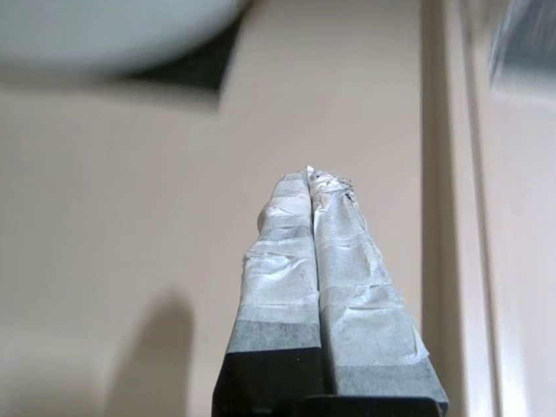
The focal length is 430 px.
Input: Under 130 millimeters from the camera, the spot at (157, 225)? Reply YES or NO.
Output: NO
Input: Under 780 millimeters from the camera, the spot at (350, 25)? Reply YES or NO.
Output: YES
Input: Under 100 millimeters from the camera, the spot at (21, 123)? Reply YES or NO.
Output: NO
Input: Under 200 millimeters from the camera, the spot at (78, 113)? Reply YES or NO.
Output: NO
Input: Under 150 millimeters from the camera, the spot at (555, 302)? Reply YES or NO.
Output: NO
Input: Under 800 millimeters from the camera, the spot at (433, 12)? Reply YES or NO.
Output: YES
